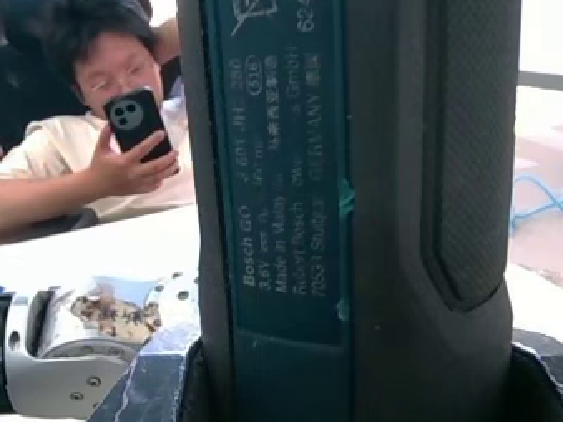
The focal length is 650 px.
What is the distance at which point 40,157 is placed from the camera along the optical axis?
1.08 metres

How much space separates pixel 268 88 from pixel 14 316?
0.26 m

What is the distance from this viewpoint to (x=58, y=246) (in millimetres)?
661

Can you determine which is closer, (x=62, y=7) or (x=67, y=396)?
(x=67, y=396)

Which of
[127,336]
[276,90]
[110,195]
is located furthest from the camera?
[110,195]

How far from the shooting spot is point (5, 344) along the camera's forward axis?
11.03 inches

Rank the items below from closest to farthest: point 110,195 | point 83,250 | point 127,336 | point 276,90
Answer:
1. point 276,90
2. point 127,336
3. point 83,250
4. point 110,195

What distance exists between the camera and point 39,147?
109.3 cm

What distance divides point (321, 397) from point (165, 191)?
36.60 inches

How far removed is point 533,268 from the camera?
0.48 meters

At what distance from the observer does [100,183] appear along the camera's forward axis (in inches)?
38.38

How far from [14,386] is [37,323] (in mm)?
29

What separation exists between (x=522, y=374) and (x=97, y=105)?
1094mm

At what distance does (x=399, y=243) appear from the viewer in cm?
6.1

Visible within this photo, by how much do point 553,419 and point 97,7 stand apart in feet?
3.62

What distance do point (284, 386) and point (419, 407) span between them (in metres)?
0.01

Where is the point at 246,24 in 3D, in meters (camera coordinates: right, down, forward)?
(-0.003, -0.017, 0.062)

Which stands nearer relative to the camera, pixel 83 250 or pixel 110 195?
pixel 83 250

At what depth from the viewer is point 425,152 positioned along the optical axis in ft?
0.20

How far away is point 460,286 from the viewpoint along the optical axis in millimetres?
64

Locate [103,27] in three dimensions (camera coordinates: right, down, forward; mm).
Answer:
(-277, -287, 1061)

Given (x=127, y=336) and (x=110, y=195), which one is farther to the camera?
(x=110, y=195)

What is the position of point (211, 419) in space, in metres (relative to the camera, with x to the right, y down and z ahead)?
(-0.008, 0.025, 0.077)
